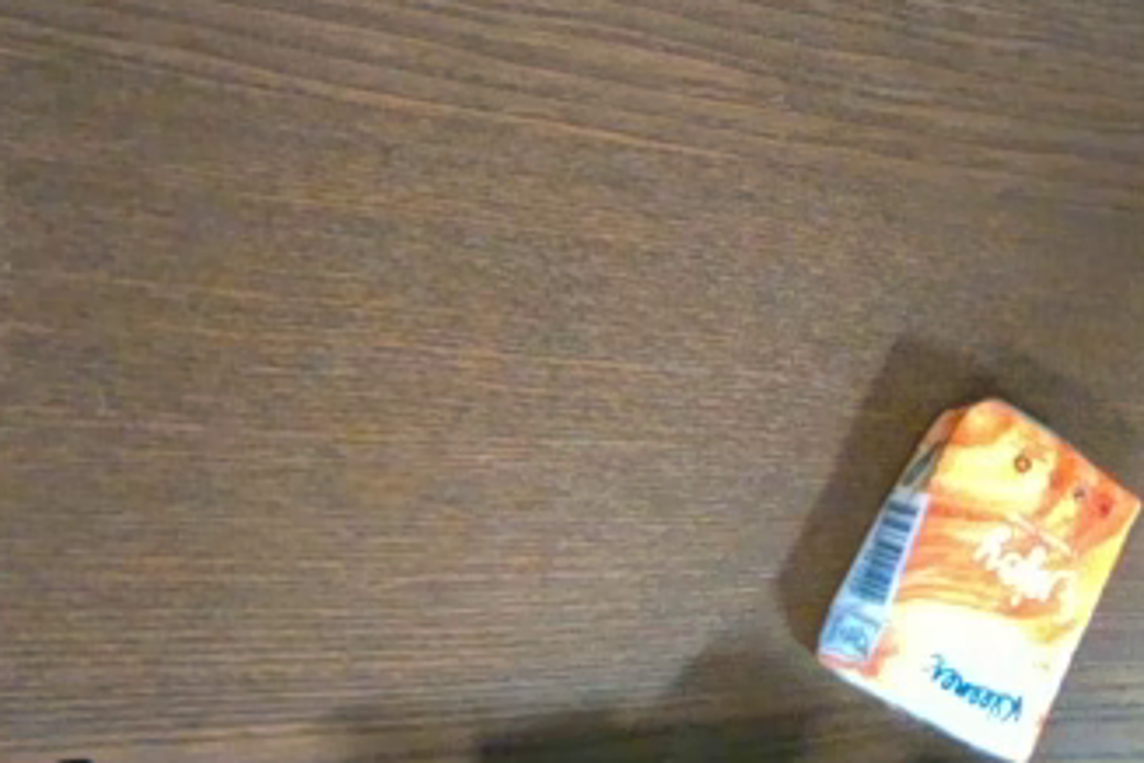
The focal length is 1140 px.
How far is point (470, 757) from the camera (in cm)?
26.0
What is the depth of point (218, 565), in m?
0.244
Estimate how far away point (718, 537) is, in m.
0.279
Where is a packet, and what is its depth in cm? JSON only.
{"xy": [998, 537], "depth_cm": 27.4}
